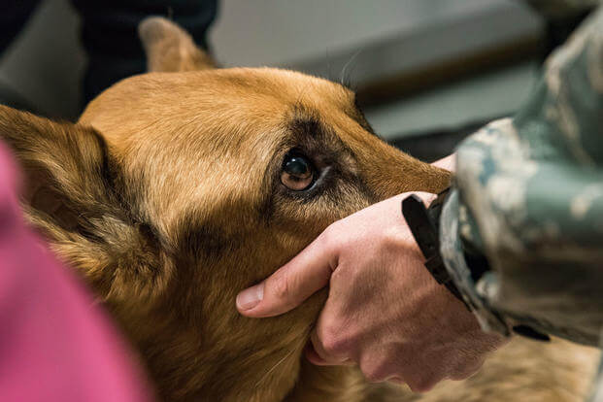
Find the distance between the black wristwatch near (x=433, y=257) and the camera. Give it in metres. Answer: 0.423
